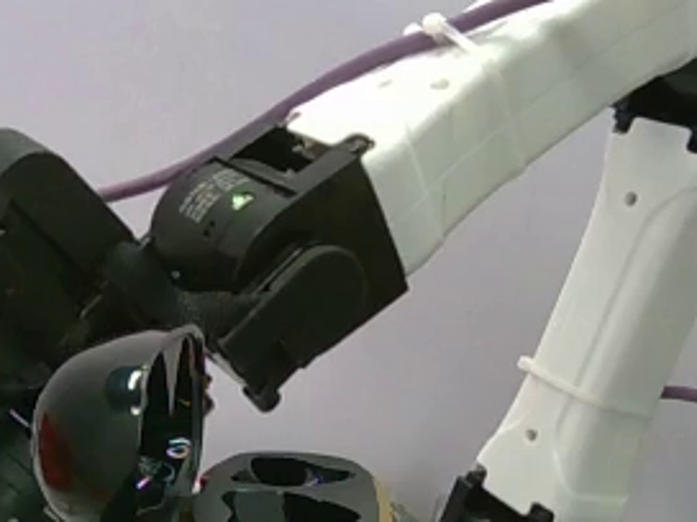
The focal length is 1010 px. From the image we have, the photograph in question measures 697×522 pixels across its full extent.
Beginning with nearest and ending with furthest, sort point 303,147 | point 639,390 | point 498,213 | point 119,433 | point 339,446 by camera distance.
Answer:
point 119,433 < point 303,147 < point 639,390 < point 498,213 < point 339,446

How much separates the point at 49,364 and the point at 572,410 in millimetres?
262

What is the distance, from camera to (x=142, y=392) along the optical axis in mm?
110

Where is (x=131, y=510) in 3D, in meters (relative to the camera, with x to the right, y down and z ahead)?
(-0.025, 0.028, 0.110)

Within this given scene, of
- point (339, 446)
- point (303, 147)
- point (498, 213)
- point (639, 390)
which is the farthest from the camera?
point (339, 446)

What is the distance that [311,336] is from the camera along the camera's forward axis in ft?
1.074

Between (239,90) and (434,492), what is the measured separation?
0.357 m

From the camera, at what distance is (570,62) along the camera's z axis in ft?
1.277

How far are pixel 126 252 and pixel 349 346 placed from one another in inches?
20.09

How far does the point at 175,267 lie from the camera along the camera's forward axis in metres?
0.346

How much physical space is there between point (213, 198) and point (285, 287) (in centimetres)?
5.0

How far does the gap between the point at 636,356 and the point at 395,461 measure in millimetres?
389

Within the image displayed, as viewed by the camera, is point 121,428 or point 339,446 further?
point 339,446

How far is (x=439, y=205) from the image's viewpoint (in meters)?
0.363

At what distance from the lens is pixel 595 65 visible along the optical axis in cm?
39.7

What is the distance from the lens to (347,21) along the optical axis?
29.83 inches

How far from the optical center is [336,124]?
36.0 centimetres

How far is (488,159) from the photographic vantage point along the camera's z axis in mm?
376

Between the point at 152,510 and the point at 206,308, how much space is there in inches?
8.43

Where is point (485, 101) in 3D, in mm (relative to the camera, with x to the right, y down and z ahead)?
(48, -55, 369)

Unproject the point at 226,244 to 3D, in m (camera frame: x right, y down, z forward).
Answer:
(-0.040, -0.005, 0.327)

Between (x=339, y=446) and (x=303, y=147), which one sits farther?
(x=339, y=446)
